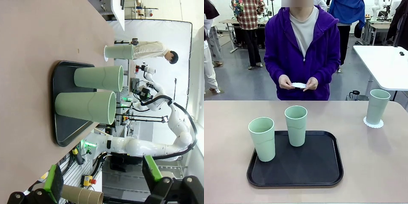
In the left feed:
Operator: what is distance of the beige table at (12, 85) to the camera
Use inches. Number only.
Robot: 9.9
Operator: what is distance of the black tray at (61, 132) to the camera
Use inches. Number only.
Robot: 17.9
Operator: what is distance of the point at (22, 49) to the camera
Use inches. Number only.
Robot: 10.4
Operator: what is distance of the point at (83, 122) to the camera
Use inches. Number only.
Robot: 24.7
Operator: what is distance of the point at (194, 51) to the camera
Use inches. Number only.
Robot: 146.9
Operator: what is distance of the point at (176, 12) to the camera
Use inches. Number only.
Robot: 140.0
